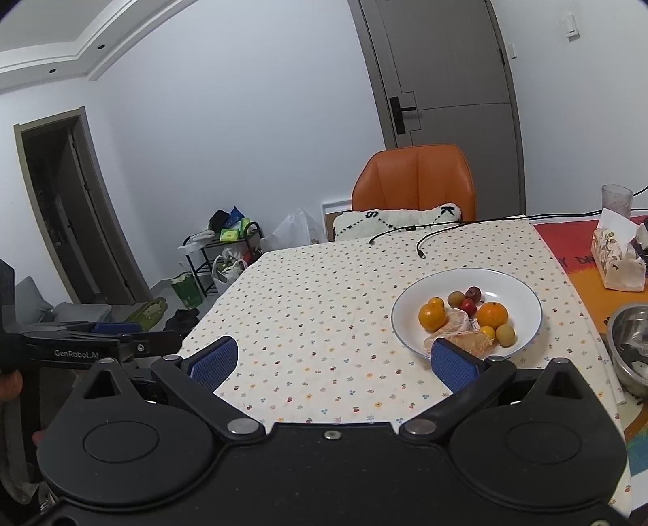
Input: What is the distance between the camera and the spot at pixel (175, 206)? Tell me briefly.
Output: Estimated at 2.3 m.
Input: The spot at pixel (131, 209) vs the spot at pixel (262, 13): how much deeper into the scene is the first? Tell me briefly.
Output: Just about 1.0 m.
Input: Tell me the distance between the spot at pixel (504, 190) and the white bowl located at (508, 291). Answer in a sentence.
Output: It's about 1.7 m.
